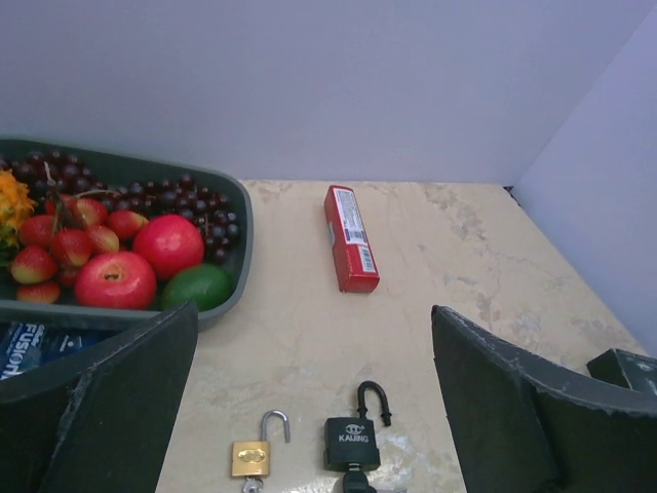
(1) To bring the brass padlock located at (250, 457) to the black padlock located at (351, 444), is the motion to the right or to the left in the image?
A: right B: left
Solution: A
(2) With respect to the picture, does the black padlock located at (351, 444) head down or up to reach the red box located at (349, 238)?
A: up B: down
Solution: A
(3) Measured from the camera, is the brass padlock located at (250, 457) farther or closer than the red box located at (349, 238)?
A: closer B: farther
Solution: A
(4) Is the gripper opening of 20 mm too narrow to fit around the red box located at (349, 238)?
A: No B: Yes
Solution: B
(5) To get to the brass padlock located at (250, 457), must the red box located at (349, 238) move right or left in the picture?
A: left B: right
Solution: A
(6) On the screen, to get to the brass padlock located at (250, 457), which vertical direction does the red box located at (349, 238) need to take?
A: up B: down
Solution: B
